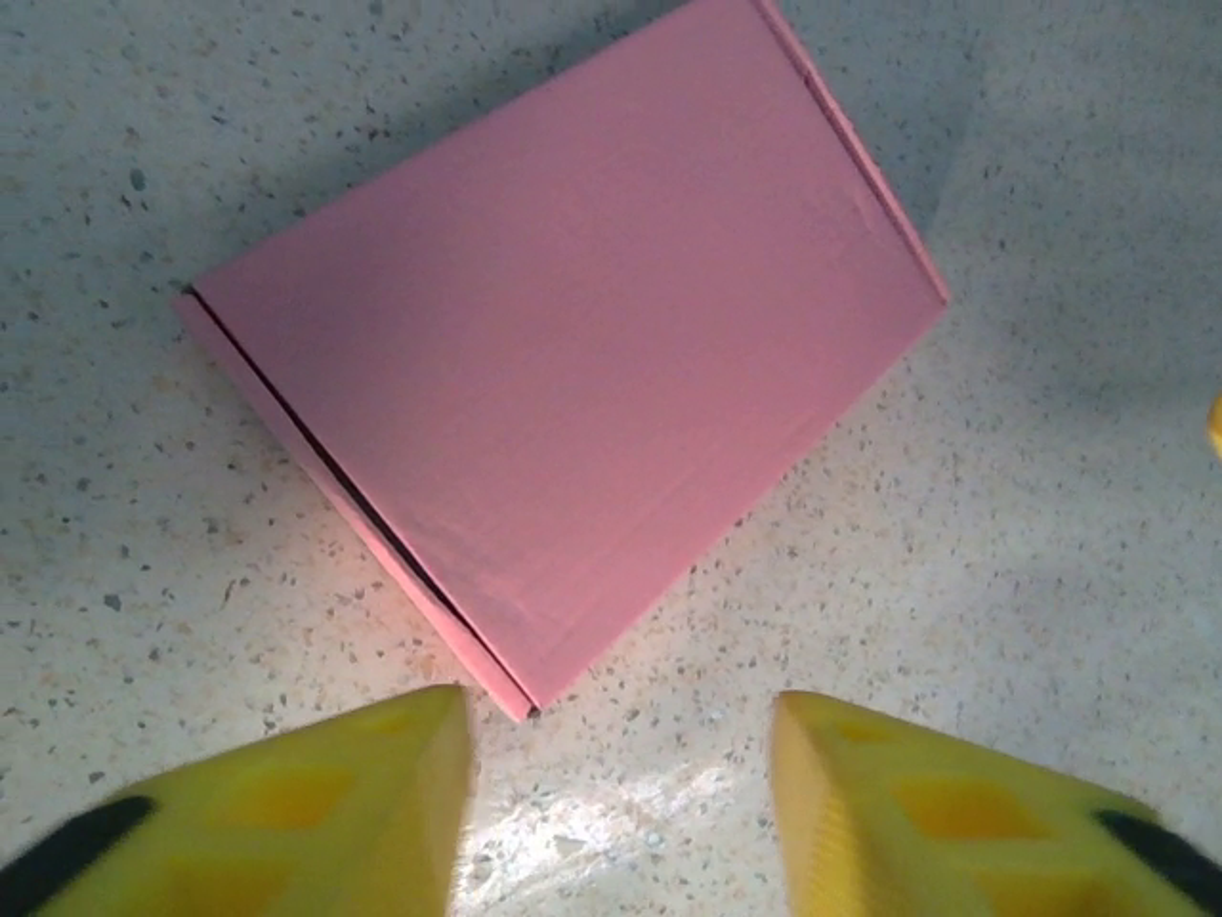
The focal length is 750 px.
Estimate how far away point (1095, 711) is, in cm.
31.0
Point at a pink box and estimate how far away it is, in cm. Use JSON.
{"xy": [545, 352], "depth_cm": 19.4}
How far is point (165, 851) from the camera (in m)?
0.06
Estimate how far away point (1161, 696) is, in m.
0.33
